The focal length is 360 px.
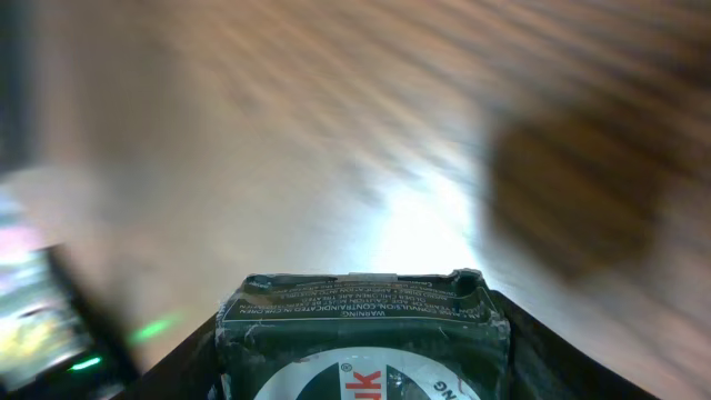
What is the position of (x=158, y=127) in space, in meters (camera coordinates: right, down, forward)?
(-0.133, -0.049, 0.246)

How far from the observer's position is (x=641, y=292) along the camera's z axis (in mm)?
113

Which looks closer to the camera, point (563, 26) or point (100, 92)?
point (563, 26)

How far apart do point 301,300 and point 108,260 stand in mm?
377

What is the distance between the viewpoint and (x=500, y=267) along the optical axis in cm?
13.6

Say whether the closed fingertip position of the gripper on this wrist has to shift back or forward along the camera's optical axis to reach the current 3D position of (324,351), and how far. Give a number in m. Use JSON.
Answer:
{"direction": "back", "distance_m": 0.022}

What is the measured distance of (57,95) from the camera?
0.328m

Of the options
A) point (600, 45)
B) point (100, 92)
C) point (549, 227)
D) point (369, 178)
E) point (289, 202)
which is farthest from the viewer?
point (100, 92)

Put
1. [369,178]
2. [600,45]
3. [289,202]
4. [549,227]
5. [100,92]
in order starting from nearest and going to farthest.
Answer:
[600,45] < [549,227] < [369,178] < [289,202] < [100,92]

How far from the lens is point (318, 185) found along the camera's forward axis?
17.7cm

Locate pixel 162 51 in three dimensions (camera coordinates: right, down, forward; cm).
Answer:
(-11.7, -9.0, 22.0)

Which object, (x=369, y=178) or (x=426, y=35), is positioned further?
(x=369, y=178)

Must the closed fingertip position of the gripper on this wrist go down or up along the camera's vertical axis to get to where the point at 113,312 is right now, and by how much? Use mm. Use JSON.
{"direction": "down", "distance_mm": 95}

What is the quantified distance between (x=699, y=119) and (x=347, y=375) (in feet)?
0.366

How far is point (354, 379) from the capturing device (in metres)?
0.074

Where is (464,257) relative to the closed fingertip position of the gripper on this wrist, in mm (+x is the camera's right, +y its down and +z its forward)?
(45, -11, 49)

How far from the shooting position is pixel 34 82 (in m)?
0.350

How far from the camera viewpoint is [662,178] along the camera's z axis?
10.2 centimetres

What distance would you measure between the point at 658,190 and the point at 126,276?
40.6 cm

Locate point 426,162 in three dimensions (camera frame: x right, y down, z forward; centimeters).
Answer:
(2.9, -1.4, 14.2)

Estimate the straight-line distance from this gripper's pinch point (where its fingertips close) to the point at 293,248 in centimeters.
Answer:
11.0

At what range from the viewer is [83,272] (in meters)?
0.428

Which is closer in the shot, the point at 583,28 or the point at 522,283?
the point at 583,28

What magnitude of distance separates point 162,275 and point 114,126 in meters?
0.127

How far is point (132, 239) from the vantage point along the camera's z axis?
1.050ft

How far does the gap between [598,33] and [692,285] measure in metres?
0.078

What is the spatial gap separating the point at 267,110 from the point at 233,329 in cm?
13.2
